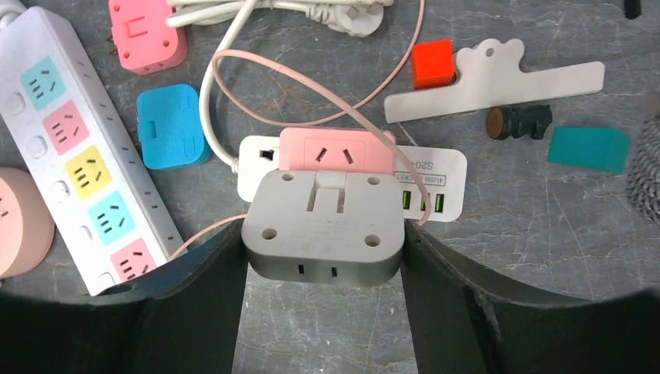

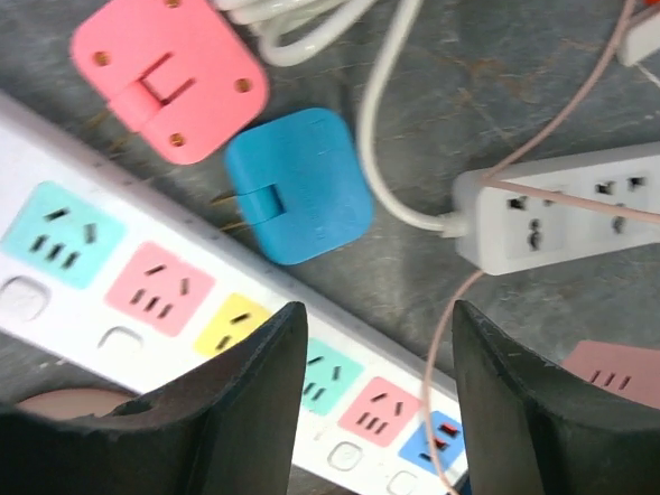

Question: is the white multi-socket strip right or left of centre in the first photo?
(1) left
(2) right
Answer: (1) left

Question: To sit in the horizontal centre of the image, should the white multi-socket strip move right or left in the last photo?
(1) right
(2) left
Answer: (2) left

